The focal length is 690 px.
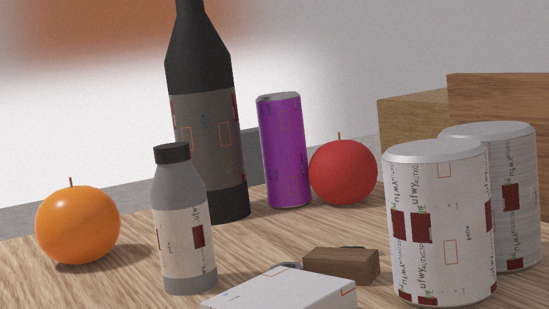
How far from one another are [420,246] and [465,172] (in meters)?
0.059

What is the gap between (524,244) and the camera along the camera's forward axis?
52.2 centimetres

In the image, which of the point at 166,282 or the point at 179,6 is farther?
the point at 179,6

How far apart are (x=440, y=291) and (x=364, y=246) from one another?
169 mm

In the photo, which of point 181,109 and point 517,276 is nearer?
point 517,276

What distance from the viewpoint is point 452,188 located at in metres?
0.458

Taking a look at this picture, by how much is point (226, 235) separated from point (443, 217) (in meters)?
0.316

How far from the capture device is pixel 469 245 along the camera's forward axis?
1.531ft

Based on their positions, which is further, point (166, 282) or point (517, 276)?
point (166, 282)

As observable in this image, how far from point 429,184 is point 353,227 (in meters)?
0.248

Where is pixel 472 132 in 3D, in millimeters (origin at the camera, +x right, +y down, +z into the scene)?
(153, -17, 529)

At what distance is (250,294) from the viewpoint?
48.2 cm

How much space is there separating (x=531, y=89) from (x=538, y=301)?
524 millimetres

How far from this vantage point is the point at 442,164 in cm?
45.5

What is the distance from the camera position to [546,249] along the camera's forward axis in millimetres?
570

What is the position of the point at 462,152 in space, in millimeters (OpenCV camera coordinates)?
(126, -1, 460)

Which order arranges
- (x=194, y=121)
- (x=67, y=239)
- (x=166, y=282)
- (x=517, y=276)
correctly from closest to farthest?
(x=517, y=276)
(x=166, y=282)
(x=67, y=239)
(x=194, y=121)

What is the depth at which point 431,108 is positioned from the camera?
2299 mm

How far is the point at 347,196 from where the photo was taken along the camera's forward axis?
766 mm

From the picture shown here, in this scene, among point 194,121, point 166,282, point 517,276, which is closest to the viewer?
point 517,276

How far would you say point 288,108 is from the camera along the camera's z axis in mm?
780

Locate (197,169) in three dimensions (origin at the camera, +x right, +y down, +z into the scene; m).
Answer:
(-0.086, 0.017, 0.766)

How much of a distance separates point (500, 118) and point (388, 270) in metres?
0.510
